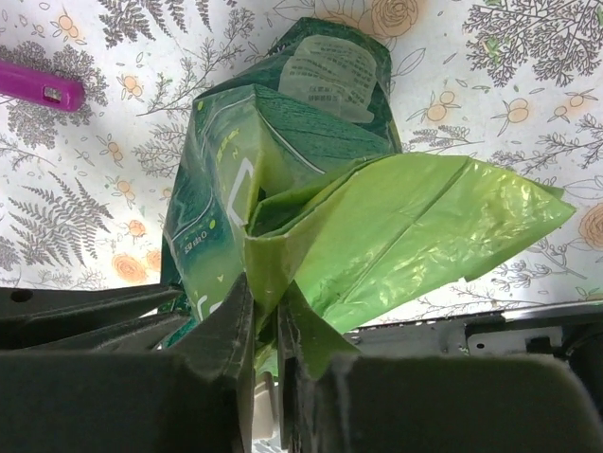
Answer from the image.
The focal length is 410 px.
depth margin the spot at pixel (201, 343) over the spot at pixel (69, 376)	2.0 in.
viewer distance to the spot at pixel (586, 434)	1.2 in.
d(the spot at pixel (69, 376), the spot at pixel (125, 38))	12.2 in.
camera-to-spot at pixel (254, 36) distance	10.5 in.
viewer distance to the spot at pixel (125, 38)	11.1 in.
the spot at pixel (52, 26) vs the spot at pixel (183, 342) nearer	The spot at pixel (183, 342).
